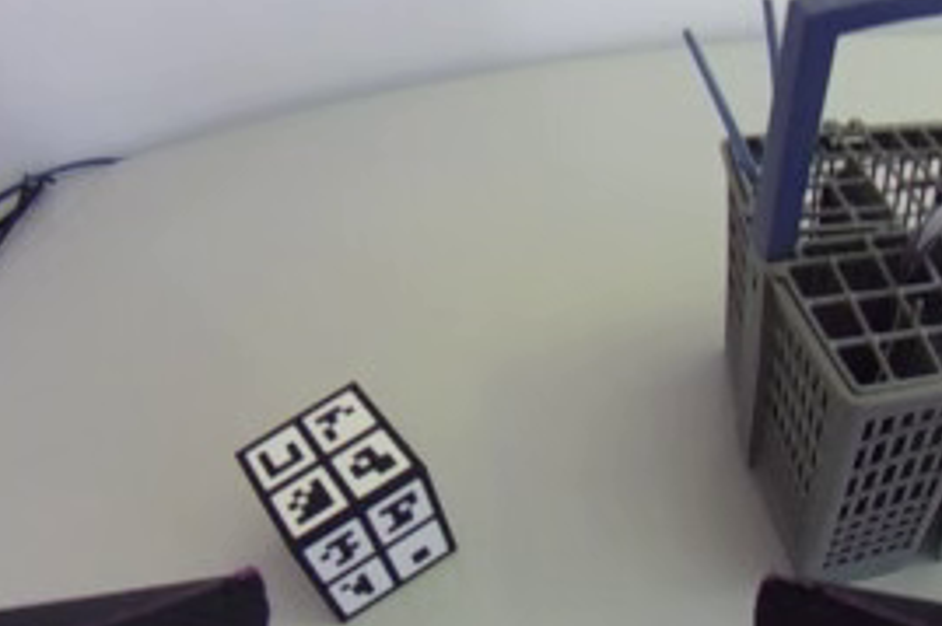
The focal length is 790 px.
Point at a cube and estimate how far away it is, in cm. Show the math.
Position in the image: (337, 470)
Endpoints: (298, 414), (405, 583)
Size in pixels = sqrt((405 - 298)^2 + (583 - 414)^2) = 200 px
Actual size: about 8.2 cm
Depth = focal length * actual size / size in pixels = 790 * 8.2 / 200 = 32.4 cm
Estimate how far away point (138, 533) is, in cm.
36.9
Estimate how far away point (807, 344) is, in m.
0.23
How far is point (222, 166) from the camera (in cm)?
61.6
